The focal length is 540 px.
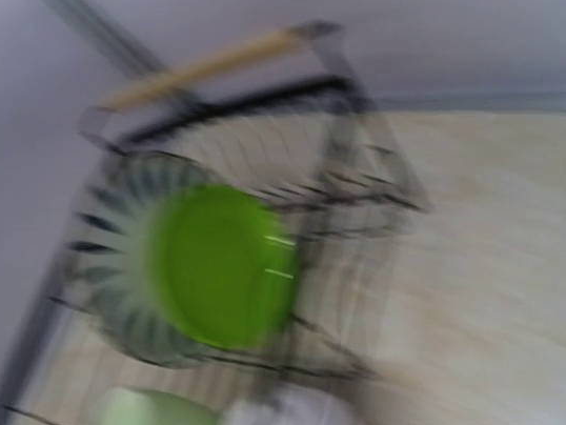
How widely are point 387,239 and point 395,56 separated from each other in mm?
200

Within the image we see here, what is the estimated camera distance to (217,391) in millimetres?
519

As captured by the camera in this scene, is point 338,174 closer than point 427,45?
No

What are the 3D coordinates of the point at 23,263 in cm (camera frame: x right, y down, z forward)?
(-37.6, 7.3, 73.1)

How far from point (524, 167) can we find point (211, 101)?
0.555m

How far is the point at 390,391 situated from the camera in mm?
409

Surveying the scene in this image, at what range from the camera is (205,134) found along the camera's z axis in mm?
841

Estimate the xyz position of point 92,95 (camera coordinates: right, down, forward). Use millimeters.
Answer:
(-292, -180, 789)

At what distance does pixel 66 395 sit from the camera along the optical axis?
0.678m

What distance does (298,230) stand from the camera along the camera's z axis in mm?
581

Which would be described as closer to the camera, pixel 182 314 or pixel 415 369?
pixel 415 369

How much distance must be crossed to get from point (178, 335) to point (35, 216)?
1.265 ft

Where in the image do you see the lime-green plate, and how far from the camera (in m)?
(217, 267), 0.489 m

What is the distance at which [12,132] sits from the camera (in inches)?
27.86

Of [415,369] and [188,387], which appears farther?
[188,387]

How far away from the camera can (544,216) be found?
16.21 inches

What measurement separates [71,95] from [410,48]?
19.91 inches

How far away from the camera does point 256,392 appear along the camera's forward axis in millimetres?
489
